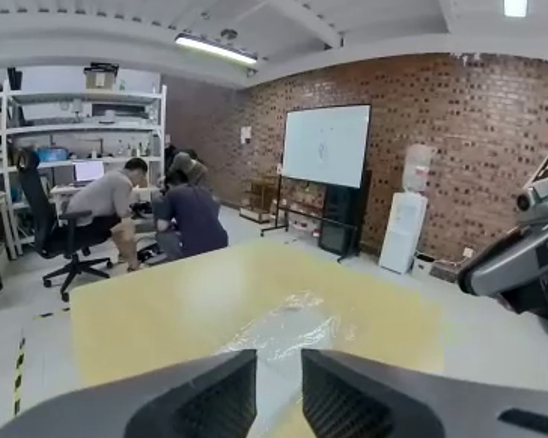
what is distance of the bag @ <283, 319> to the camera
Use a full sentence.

Measured from the camera, the bag @ <283, 319> is 0.37 meters away.

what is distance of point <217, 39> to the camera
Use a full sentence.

Measured from the camera, point <217, 39> is 2.91 meters away.

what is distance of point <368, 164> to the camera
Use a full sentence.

Measured from the camera, point <368, 164> is 2.67 meters away.

